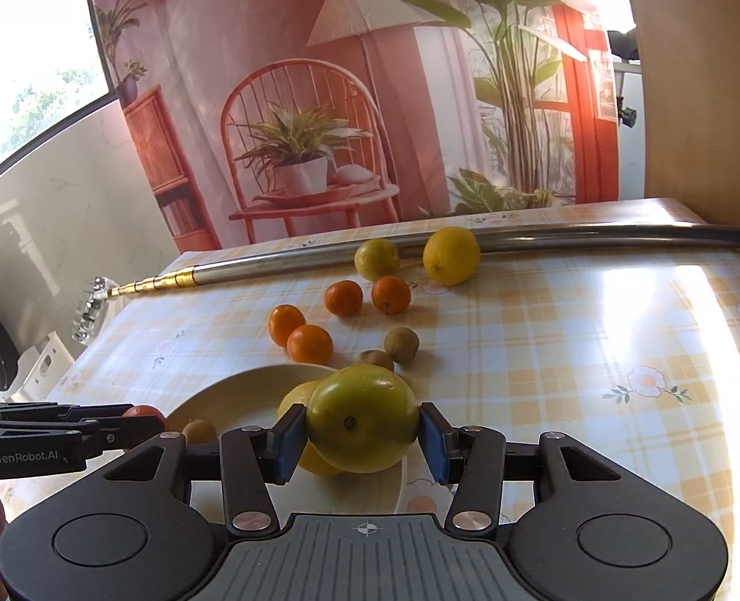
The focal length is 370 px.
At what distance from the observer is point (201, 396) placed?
0.877 feet

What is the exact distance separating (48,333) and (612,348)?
5.936 feet

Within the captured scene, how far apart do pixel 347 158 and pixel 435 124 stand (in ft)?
0.743

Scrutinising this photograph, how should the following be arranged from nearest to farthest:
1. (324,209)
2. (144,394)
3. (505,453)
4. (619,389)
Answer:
(505,453) < (619,389) < (144,394) < (324,209)

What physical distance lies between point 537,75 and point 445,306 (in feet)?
2.056

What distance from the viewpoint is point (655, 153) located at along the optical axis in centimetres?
50.4

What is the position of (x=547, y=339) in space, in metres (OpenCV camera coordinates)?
(0.145, 0.030, 0.281)

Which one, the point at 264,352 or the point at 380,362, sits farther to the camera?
the point at 264,352

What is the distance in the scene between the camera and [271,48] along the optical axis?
0.722 meters

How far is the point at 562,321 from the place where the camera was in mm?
293

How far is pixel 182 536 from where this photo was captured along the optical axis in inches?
1.87

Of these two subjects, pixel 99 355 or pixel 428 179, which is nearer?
pixel 99 355

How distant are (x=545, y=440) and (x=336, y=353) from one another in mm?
258

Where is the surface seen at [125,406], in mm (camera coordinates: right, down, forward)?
(-166, 69, 208)

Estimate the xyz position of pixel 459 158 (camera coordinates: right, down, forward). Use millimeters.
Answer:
(202, -325, 797)

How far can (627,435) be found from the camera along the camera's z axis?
7.44 inches

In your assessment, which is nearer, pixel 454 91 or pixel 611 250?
pixel 611 250

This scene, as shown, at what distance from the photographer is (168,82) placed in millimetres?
821

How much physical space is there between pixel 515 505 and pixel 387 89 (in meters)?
0.817

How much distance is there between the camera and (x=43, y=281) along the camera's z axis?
110.5 cm

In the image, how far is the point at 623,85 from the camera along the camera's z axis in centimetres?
71.7

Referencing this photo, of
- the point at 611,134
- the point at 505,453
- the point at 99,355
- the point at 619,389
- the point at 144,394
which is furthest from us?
the point at 611,134

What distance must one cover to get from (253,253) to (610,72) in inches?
32.67
